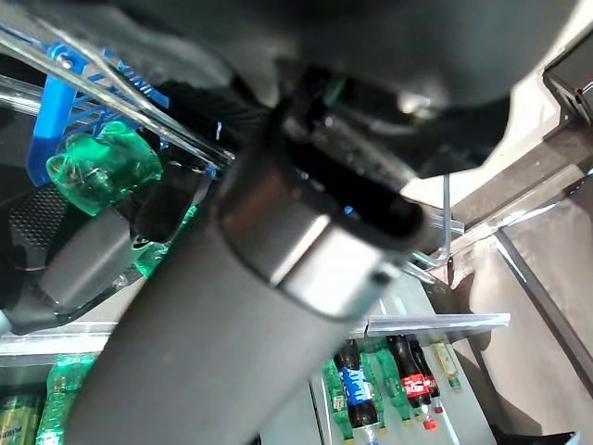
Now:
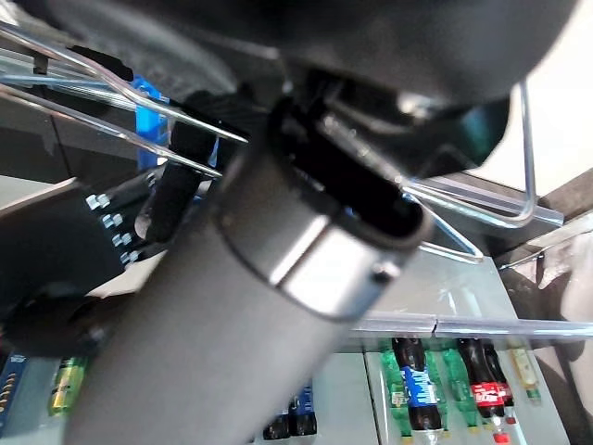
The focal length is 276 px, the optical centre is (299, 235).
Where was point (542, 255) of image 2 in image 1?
[451, 260]
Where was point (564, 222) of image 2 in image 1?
[465, 231]
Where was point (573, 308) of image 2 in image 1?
[478, 303]
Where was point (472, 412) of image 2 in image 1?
[404, 405]
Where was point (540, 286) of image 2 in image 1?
[452, 286]
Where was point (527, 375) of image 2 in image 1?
[448, 366]
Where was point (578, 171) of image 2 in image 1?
[472, 188]
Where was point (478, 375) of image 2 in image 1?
[406, 368]
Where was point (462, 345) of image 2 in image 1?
[391, 342]
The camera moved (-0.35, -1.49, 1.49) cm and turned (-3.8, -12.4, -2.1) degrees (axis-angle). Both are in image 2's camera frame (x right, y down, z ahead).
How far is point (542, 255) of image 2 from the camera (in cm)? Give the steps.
In image 1: (451, 260)
Lens distortion: small
Corrected for the turn = (451, 260) rotated by (3.8, 12.4, 2.1) degrees = (539, 252)
Disparity in x = 539 - 542 = -3 px, too small to triangulate
Depth: about 119.8 cm
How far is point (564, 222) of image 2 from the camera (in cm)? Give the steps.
In image 1: (465, 231)
Lens distortion: small
Corrected for the turn = (465, 231) rotated by (3.8, 12.4, 2.1) degrees = (561, 219)
Disparity in x = 561 - 564 = -3 px, too small to triangulate
Depth: about 101.0 cm
